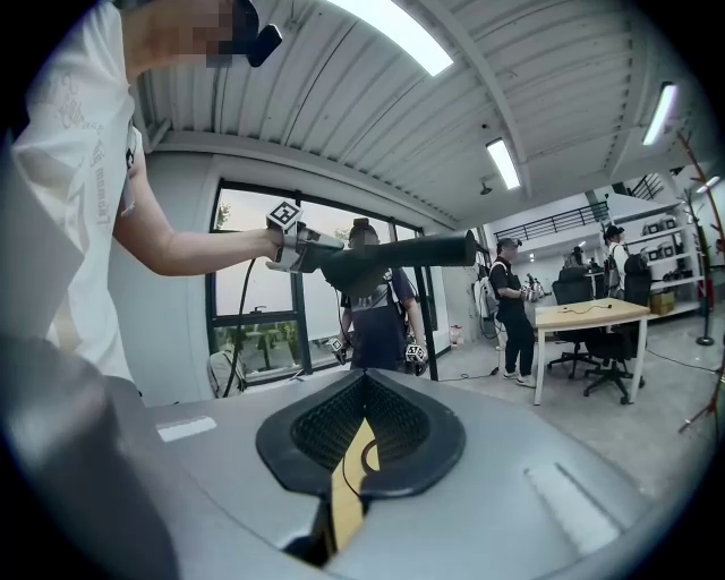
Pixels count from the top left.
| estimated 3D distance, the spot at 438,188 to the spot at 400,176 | 2.7 feet |
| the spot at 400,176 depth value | 7.4 feet |
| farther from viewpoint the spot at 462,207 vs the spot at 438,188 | the spot at 462,207 |
